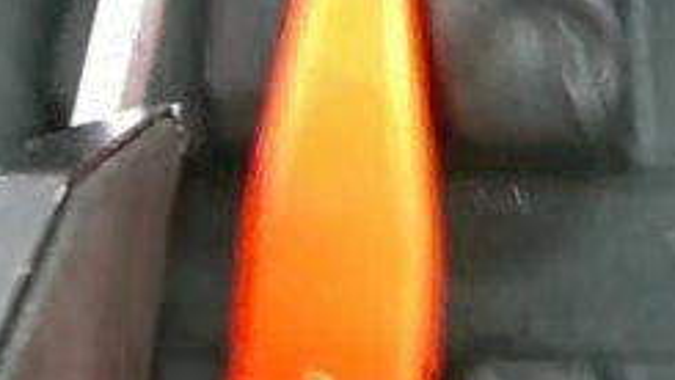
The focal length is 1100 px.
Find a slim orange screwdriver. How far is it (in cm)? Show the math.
Pixel: (334, 246)
Edge pixels: (248, 175), (440, 184)
Size in pixels = sqrt((440 - 248)^2 + (184 - 175)^2) = 192 px
True size: about 1.7 cm
Depth = focal length * true size / size in pixels = 1100 * 1.7 / 192 = 9.7 cm
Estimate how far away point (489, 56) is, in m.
0.099
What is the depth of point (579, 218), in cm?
10.3
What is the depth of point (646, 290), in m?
0.101
